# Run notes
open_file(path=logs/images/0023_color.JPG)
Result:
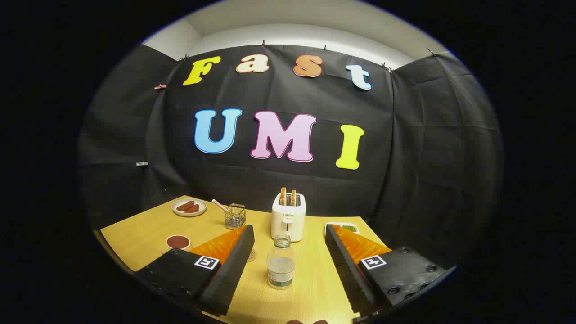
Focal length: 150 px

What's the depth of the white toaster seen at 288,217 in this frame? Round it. Roughly 47 cm.
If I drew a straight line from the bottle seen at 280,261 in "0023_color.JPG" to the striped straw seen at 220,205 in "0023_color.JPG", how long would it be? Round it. Approximately 39 cm.
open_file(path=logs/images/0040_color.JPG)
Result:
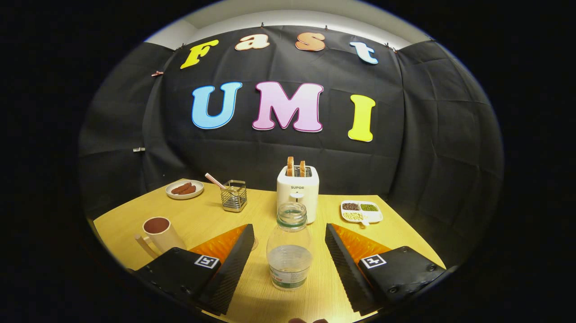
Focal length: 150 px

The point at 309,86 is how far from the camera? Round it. That's 66 cm.
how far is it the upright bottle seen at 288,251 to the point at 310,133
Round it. Estimated: 64 cm.
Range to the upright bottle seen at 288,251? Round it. The depth is 14 cm.
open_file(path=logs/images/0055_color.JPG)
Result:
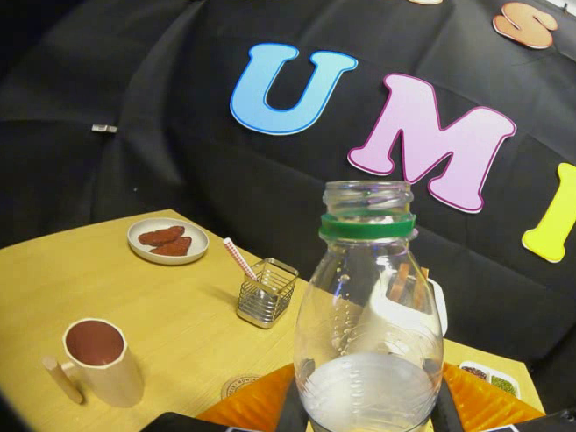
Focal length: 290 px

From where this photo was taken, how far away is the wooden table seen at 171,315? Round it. Looks like 45 cm.
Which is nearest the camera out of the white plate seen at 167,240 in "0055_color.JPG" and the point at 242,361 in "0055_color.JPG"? The point at 242,361 in "0055_color.JPG", I think.
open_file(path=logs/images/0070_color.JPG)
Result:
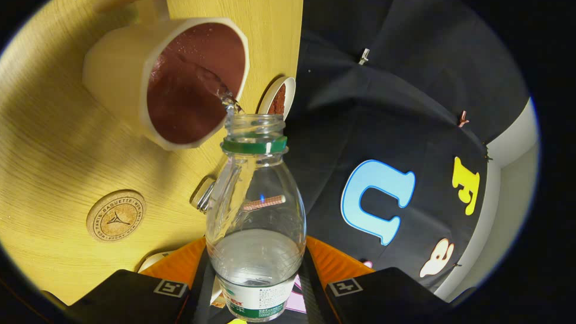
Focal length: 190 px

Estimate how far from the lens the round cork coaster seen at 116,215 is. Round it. 19 cm or so.
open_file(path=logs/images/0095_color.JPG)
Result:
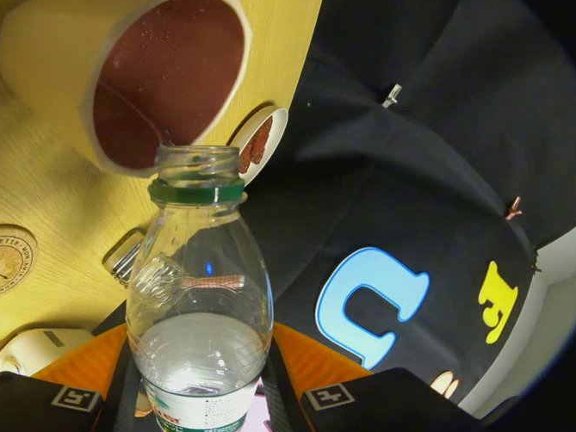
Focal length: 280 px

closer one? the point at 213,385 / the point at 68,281 the point at 213,385
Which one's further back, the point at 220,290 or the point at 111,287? I'd go with the point at 111,287.
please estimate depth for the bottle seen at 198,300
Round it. Roughly 9 cm.
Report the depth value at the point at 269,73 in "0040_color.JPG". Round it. Roughly 64 cm from the viewpoint.
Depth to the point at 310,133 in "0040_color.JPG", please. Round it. 70 cm, roughly.
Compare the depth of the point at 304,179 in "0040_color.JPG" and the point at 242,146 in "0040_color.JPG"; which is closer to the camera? Looks like the point at 304,179 in "0040_color.JPG".
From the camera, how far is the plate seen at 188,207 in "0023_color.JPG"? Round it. It's 62 cm away.
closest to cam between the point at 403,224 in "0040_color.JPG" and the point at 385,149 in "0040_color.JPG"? The point at 403,224 in "0040_color.JPG", I think.
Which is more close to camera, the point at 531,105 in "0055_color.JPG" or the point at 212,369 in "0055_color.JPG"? The nearer one is the point at 212,369 in "0055_color.JPG".
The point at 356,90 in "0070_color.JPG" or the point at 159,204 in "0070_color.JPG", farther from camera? I think the point at 356,90 in "0070_color.JPG".
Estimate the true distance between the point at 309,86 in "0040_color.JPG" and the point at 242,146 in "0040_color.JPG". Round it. roughly 51 cm
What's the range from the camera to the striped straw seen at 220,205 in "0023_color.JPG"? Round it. 52 cm or so.
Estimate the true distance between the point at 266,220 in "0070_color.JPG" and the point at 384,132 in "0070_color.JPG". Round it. approx 83 cm
